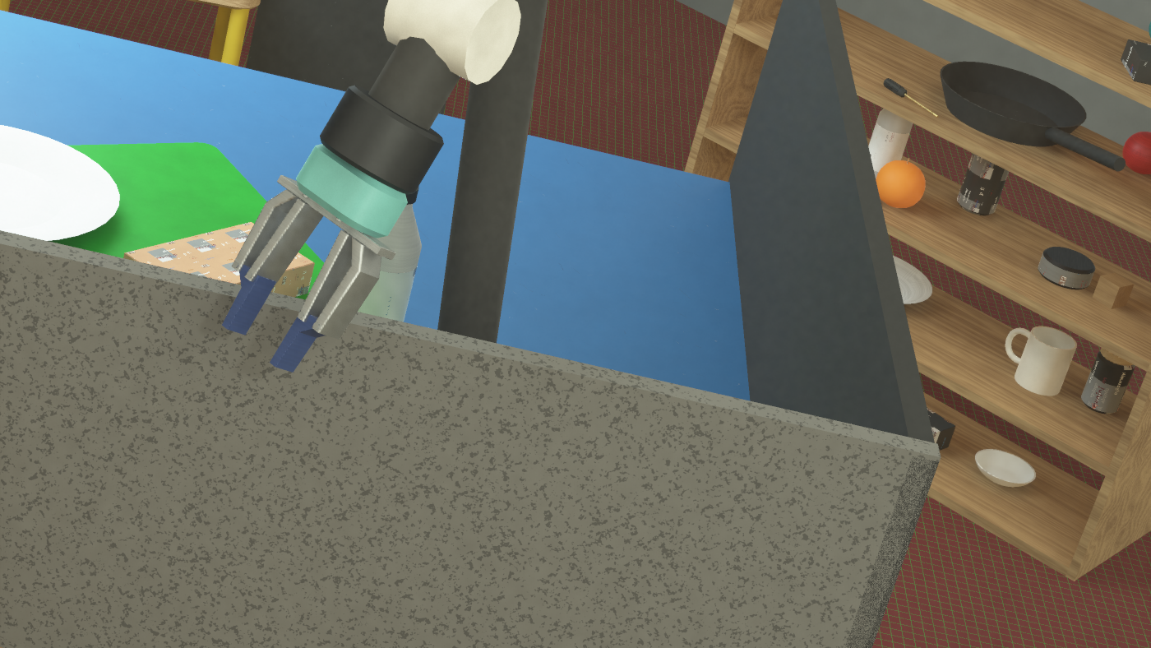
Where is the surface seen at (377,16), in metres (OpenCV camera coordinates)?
(-0.334, -0.518, 4.259)

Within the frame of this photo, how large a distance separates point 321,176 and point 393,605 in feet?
1.226

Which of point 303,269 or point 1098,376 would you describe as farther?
point 1098,376

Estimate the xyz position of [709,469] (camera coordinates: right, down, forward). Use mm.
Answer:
(97, 105, 1831)

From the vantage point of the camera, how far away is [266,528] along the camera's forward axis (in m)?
1.860

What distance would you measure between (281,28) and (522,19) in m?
2.547

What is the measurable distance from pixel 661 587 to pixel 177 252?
0.779m

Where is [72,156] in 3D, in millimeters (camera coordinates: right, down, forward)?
(-523, -174, 2627)

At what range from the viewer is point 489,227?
188.6cm

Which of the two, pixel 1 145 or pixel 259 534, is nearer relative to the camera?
pixel 259 534

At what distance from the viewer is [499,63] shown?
1.690 meters

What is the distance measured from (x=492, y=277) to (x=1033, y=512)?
232.0 centimetres

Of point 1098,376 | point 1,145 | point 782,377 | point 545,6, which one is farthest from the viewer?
point 1098,376

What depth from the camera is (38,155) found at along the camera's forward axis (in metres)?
2.623

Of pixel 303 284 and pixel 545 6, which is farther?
pixel 303 284

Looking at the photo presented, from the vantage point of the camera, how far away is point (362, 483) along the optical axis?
184.1cm

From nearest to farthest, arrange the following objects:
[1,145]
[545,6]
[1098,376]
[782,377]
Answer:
[545,6] < [782,377] < [1,145] < [1098,376]

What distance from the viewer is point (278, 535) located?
73.32 inches

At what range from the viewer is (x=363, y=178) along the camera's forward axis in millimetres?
1665

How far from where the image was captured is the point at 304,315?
167.8 cm

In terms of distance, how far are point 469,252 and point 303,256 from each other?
642 millimetres

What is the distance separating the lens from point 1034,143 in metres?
3.915

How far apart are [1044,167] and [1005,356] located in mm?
395
